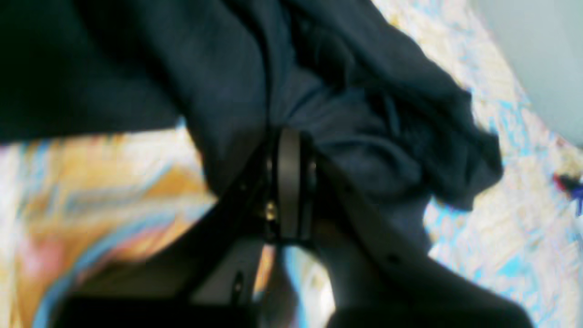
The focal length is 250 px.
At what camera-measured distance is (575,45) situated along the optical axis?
0.324m

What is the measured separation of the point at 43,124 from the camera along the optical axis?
81mm

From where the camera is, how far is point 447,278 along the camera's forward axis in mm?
50

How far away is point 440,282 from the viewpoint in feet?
0.161

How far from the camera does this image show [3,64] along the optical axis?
7.8 cm
